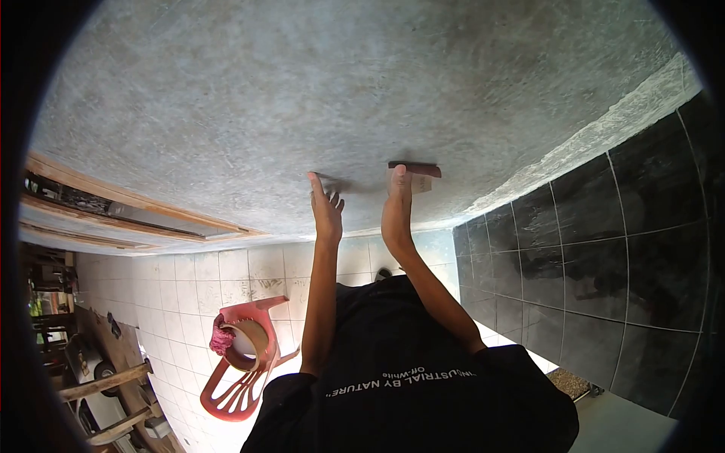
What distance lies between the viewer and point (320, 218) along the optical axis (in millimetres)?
411

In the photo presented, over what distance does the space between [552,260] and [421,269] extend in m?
0.526

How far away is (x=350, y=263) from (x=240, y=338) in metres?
0.872

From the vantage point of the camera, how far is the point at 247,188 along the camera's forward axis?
416 mm

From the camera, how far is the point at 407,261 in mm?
365

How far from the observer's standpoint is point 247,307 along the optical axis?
1.110 m

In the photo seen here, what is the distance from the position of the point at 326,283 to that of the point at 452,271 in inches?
52.02

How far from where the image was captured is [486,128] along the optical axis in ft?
0.932

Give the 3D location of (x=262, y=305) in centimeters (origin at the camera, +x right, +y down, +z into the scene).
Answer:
(-62.6, 40.8, 114.1)

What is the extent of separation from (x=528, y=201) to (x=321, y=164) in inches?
27.89

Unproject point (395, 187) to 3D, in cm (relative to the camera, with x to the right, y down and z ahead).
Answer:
(2.9, -6.2, 32.0)

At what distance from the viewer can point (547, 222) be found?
1.950 feet

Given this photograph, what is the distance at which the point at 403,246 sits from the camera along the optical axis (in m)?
0.352

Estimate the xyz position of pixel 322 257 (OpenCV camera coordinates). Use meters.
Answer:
(-0.094, 0.046, 0.406)

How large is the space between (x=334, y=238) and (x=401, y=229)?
14.0 cm

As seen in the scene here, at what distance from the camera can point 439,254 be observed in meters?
1.577

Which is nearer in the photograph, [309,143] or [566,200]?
[309,143]

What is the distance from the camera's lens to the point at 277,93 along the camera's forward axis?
0.180 metres

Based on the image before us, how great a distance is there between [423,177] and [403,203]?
6.89 inches
